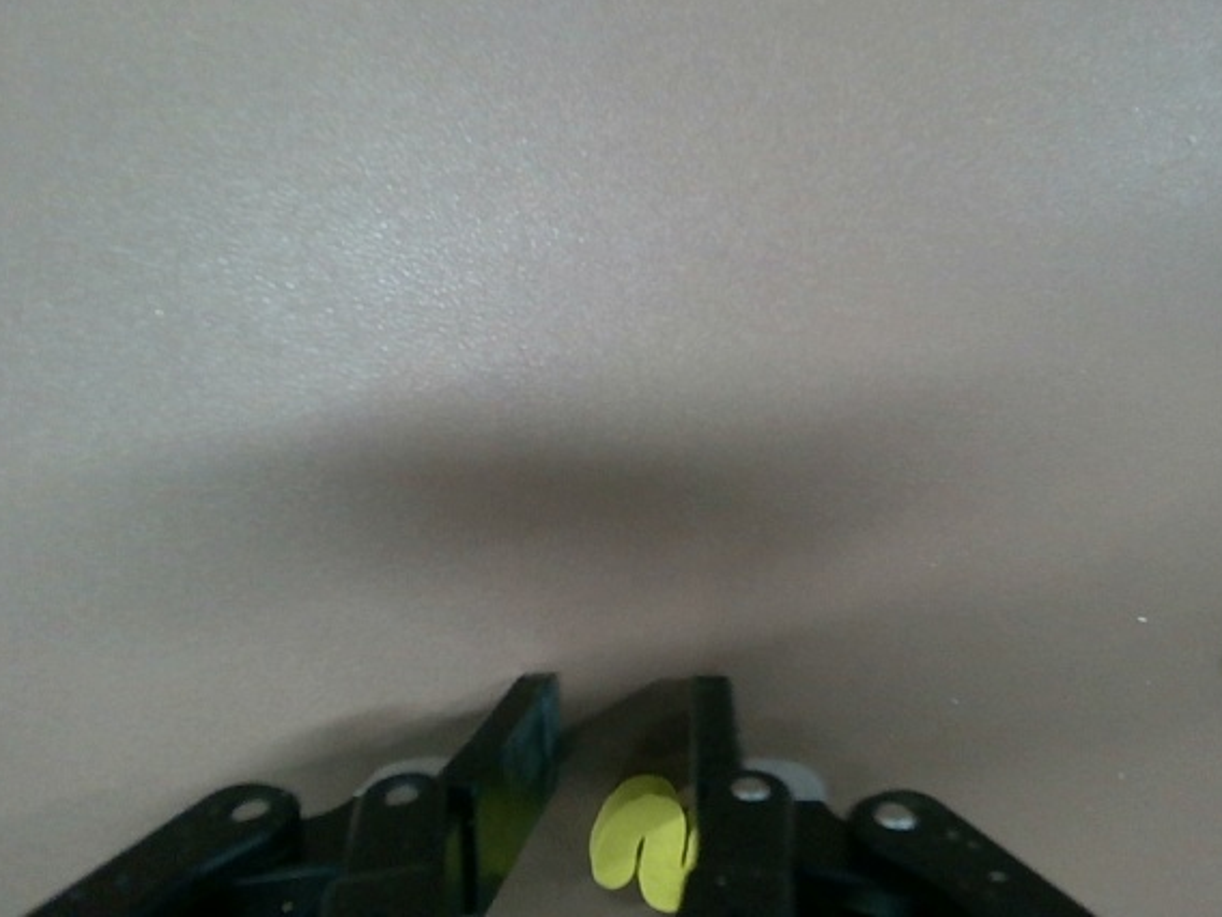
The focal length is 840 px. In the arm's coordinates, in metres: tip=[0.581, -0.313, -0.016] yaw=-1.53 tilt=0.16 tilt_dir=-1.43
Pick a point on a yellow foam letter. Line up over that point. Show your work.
Yellow foam letter: at (642, 842)
Going straight down, the gripper lands at: (616, 725)
Offset right in the image ≈ 0.003 m
Offset up in the image ≈ -0.018 m
Image right, in the arm's axes = (cos(yaw), sin(yaw)) = (cos(-1.53), sin(-1.53)) = (0.041, -0.999)
Image up, in the arm's axes = (-sin(yaw), cos(yaw)) = (0.999, 0.041)
Move = offset right × image right + offset up × image up = 0.003 × (0.041, -0.999) + (-0.018) × (0.999, 0.041) = (-0.018, -0.004) m
Goal = tip + move = (0.581, -0.313) + (-0.018, -0.004) = (0.563, -0.317) m
Distance to move = √((-0.018)² + (-0.004)²) = 0.018 m
Lined up before moving (within 0.02 m)? 0.018 < 0.02, so yes
